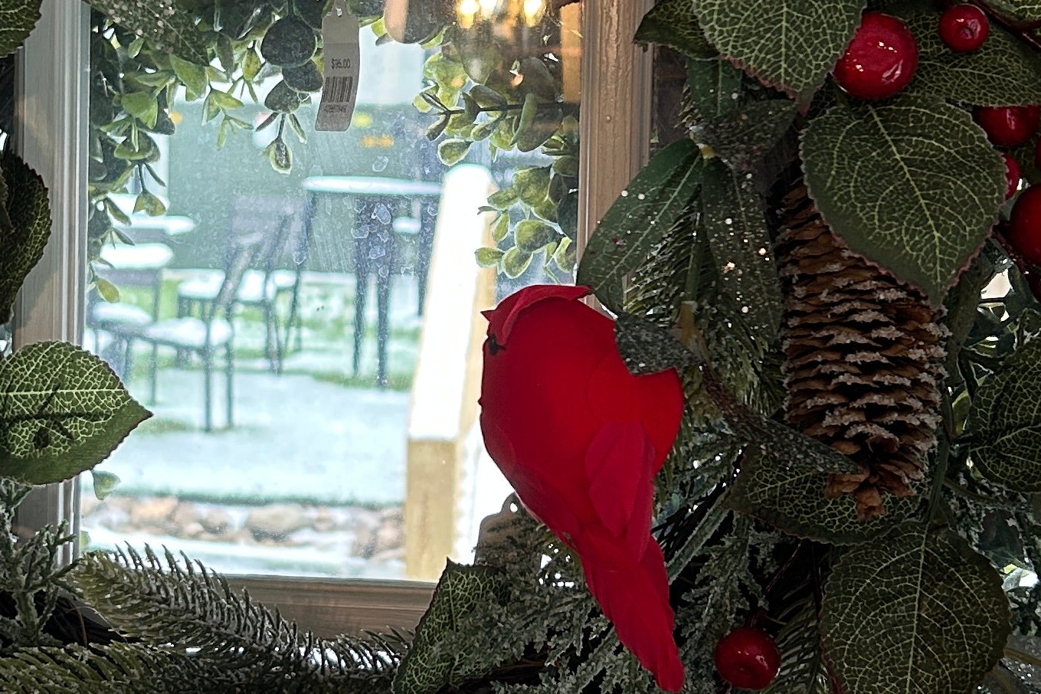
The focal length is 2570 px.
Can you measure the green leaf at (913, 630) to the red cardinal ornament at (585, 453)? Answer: roughly 11.1 centimeters
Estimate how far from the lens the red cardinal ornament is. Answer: The depth is 68.5 centimeters.
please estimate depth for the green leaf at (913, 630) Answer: It's about 71.4 centimeters away.
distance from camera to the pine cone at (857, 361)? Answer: Close to 73.1 centimeters.
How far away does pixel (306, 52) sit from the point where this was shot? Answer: Estimated at 88.5 centimeters.
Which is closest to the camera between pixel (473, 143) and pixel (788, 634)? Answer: It looks like pixel (788, 634) is nearer.
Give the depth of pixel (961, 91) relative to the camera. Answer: 72.6 centimeters or so.
